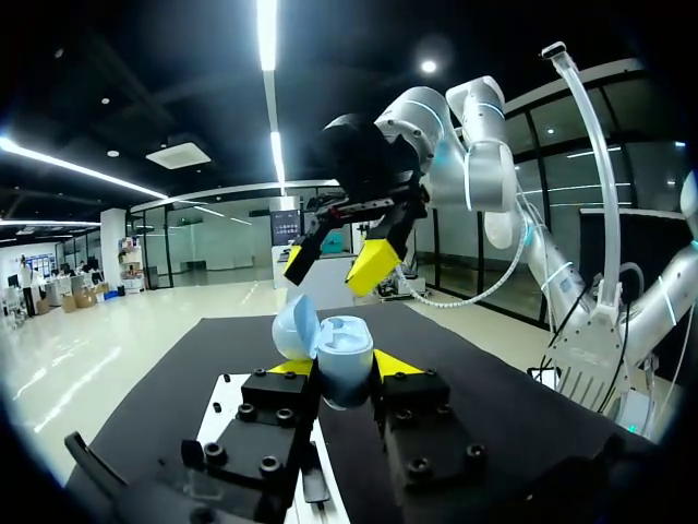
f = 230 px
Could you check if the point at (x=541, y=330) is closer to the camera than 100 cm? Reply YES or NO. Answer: NO
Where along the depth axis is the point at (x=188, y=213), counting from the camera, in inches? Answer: 177.4 in
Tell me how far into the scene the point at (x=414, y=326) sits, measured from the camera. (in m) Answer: 0.545 m
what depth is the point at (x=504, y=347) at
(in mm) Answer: 1509 mm
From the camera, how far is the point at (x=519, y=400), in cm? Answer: 21.6 cm
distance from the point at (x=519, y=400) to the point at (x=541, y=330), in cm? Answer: 215.3 cm
